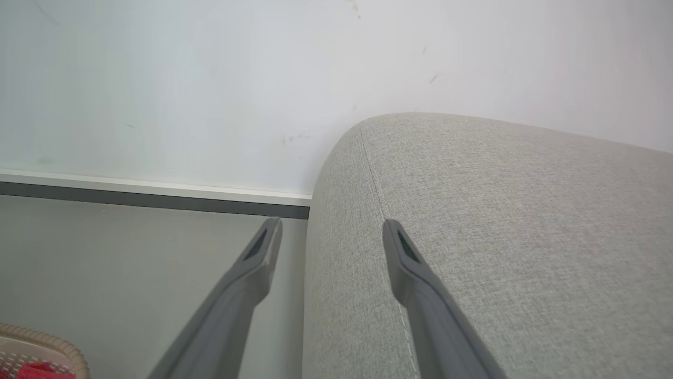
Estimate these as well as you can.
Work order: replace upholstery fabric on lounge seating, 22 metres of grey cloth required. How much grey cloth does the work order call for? The work order calls for 22 metres of grey cloth.
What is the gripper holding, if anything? Nothing, its jaws are open and empty.
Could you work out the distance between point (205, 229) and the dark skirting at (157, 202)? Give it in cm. 12.8 cm
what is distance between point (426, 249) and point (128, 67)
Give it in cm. 50.0 cm
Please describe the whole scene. A large, rounded piece of grey fabric upholstery fills the right side, in front of a scuffed white wall. On the left is a plain grey floor, with part of a light-coloured basket holding something red in the bottom corner. Two dark gripper fingers reach in from the bottom edge.
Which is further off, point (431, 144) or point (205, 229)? point (205, 229)
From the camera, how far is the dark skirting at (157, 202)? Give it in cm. 56.1 cm
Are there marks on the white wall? Yes, a few small marks.
